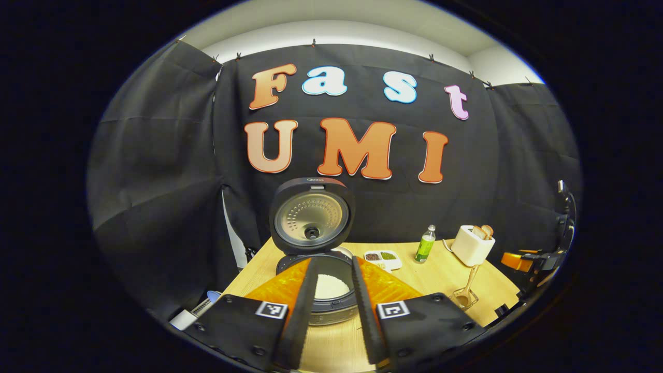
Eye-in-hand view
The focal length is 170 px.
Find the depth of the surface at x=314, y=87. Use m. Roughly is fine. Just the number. 0.69
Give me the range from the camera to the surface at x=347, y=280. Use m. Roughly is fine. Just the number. 0.44
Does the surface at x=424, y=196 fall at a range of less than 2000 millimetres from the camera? yes
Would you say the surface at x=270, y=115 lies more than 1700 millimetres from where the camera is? no
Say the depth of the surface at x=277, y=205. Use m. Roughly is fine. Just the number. 0.37
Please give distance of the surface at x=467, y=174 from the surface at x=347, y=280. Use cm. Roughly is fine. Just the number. 88
